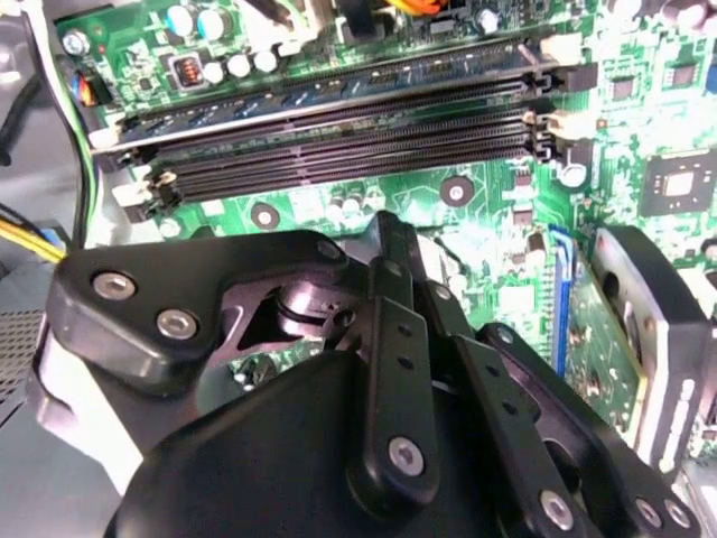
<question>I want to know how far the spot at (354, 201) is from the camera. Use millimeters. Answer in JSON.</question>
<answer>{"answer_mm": 162}</answer>
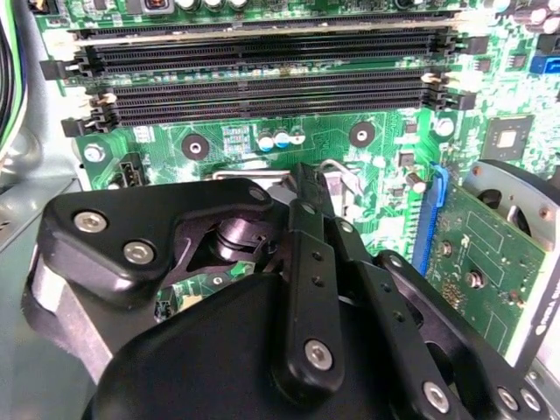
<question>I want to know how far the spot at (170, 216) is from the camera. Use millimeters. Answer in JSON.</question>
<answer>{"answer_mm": 84}</answer>
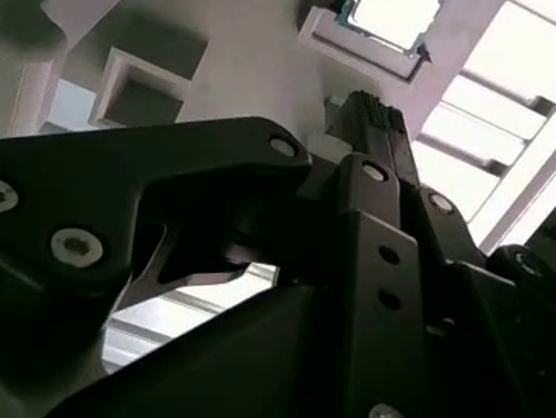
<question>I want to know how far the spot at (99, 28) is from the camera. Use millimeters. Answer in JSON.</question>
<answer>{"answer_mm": 274}</answer>
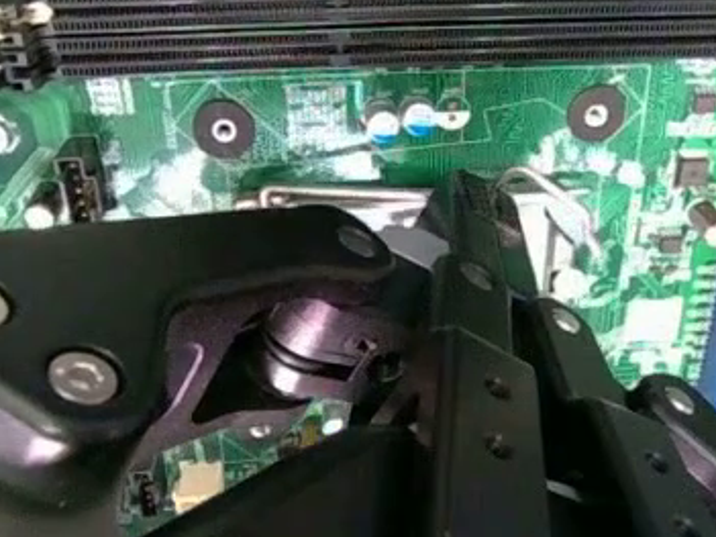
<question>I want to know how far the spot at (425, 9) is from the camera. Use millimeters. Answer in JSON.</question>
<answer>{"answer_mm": 148}</answer>
